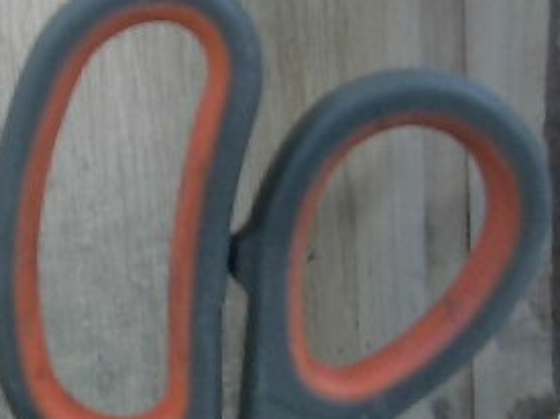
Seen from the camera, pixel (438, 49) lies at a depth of 20 centimeters.
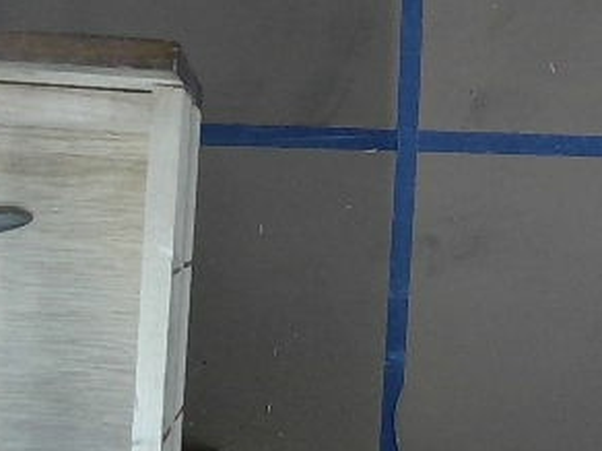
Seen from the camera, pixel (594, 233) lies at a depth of 45 centimeters.
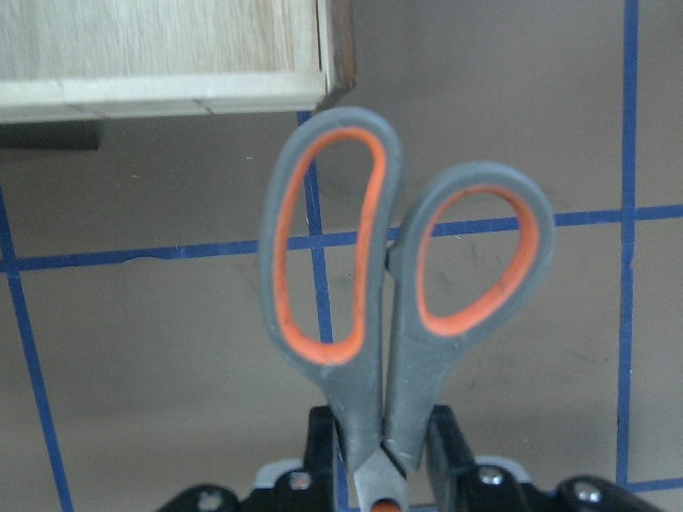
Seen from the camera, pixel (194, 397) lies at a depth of 41 centimeters.
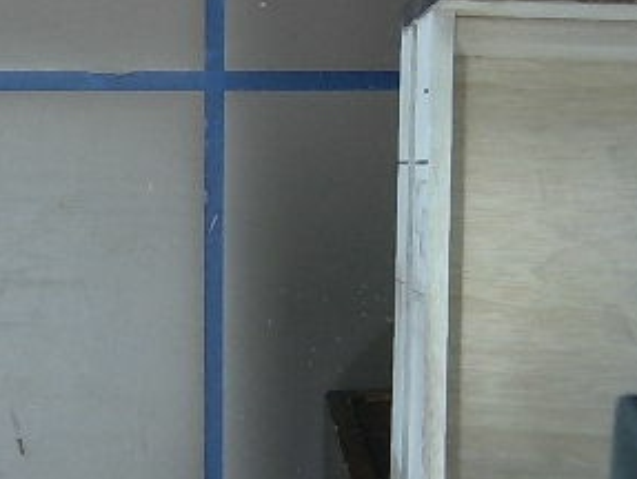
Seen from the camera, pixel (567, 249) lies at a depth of 43 centimeters.
